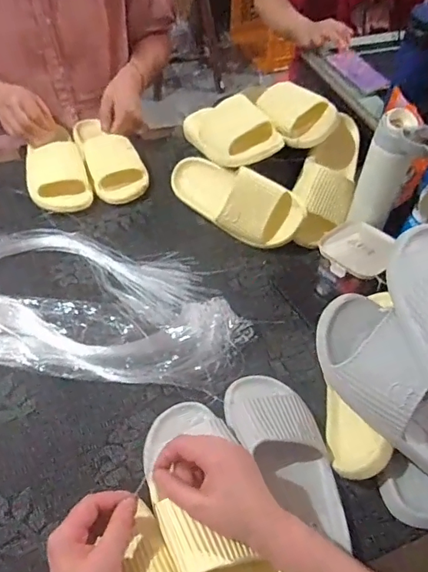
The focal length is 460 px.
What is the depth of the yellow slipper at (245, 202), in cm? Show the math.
Opposite edges: (175, 167), (296, 233)
Actual size across the view ≈ 23.3 cm
Size in pixels = √((296 − 175)² + (233 − 167)²) = 138 px
Depth = focal length × actual size / size in pixels = 460 × 23.3 / 138 = 77.7 cm
